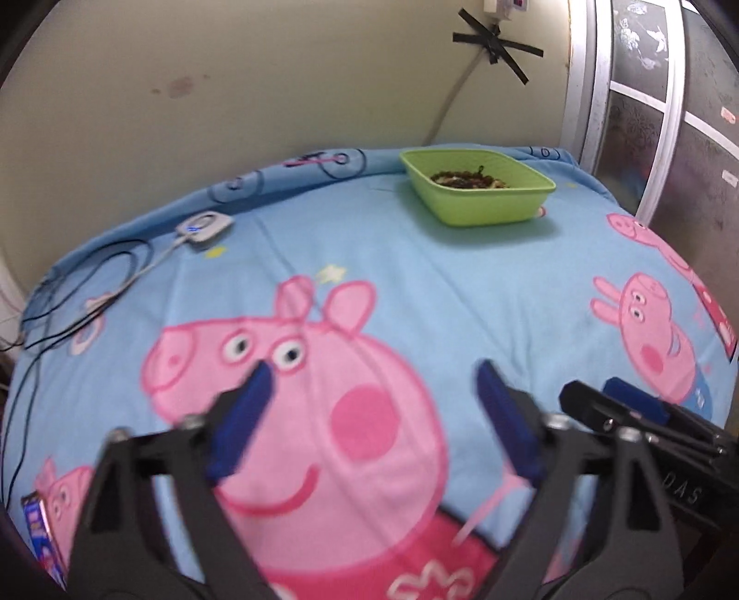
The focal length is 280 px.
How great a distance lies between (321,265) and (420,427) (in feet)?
0.56

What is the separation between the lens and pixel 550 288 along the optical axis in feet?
0.75

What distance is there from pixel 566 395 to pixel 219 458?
15.3 cm

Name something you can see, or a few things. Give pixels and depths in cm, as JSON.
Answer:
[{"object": "wall", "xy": [452, 97], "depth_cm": 38.9}, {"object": "green plastic tray", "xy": [480, 203], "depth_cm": 27.1}]

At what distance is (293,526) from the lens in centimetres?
11.2

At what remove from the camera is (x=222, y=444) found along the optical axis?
6.5 cm

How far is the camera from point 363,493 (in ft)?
0.42

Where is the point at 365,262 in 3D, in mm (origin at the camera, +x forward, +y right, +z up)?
(266, -7, 28)

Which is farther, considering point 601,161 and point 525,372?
point 601,161

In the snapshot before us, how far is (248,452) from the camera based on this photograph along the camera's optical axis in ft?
0.47

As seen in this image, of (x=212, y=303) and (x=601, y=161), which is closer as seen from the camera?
(x=212, y=303)

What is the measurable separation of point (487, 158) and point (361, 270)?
30.6 cm

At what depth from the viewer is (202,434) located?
6.5cm

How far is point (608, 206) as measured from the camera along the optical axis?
36.4cm

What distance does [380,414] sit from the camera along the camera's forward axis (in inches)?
6.40

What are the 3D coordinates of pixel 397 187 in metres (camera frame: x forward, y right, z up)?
(0.390, 0.035, 0.152)

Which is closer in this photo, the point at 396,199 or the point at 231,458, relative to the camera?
the point at 231,458

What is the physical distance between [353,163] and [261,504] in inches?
15.94
